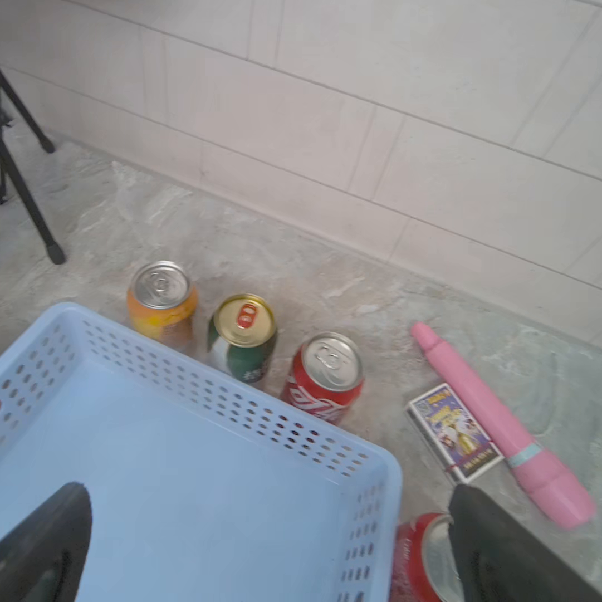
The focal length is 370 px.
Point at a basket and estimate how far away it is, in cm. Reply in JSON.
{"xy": [246, 503], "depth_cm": 34.8}
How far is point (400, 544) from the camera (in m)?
0.27
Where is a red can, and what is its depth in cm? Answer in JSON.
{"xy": [324, 385], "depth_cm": 30.8}
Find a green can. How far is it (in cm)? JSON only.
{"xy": [242, 327], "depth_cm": 33.1}
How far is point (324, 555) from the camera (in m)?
0.33
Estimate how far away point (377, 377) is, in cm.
44.4
